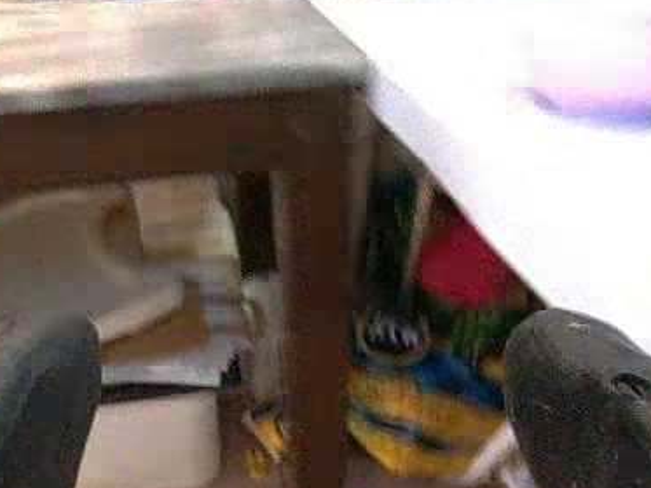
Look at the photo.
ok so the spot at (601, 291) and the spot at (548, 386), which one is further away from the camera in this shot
the spot at (601, 291)
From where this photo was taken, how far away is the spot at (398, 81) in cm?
That's 49.3 centimeters.
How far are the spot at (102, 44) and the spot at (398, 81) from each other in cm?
Estimated: 27.6 centimeters.
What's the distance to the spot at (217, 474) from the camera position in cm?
107.5 centimeters or so.
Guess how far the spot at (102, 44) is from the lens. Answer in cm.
Roughly 61.3 centimeters.
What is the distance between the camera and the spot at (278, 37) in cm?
It's 60.5 centimeters away.
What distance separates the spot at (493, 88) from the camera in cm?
43.8 centimeters from the camera.
